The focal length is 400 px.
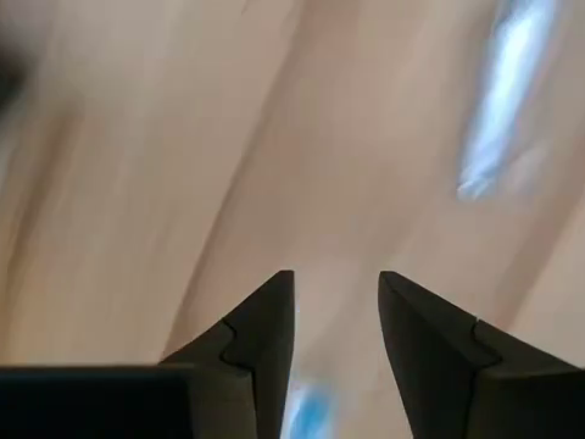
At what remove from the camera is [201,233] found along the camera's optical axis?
0.172m

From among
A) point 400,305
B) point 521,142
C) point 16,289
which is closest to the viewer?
point 400,305

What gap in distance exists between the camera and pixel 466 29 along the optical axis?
0.504 ft

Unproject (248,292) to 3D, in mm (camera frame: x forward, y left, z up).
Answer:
(175, 20, -32)

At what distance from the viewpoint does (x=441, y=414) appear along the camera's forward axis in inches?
2.67

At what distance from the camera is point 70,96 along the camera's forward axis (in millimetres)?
165

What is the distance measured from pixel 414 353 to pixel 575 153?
0.441ft

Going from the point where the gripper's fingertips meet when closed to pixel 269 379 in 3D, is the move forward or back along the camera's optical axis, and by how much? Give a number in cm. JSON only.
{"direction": "back", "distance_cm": 3.7}

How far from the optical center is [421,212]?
16.6 cm

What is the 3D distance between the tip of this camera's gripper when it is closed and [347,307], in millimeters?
69

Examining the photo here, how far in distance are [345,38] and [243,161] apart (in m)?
0.064

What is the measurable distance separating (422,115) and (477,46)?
0.110 feet

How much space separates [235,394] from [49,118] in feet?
0.533

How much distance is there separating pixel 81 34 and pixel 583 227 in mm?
224

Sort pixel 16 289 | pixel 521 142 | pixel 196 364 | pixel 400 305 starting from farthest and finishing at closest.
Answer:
pixel 16 289 → pixel 521 142 → pixel 400 305 → pixel 196 364

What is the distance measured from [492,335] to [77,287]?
0.173 metres

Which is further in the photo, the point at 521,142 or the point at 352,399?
the point at 352,399

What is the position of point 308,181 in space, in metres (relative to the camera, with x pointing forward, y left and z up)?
(0.166, -0.007, 0.016)

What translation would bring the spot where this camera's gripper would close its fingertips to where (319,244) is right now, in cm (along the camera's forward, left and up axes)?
(6.1, 0.1, 0.9)

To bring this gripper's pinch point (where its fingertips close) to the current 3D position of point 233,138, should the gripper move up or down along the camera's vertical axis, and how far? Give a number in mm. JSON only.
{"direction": "up", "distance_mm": 54}

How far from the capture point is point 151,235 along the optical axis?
17.3cm

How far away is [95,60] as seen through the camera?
0.162 m

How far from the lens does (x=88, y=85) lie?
0.164 meters

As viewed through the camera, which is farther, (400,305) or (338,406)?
(338,406)

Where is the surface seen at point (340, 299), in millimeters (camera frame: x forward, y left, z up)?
(174, -21, -35)

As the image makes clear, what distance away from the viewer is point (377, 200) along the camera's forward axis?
0.166m
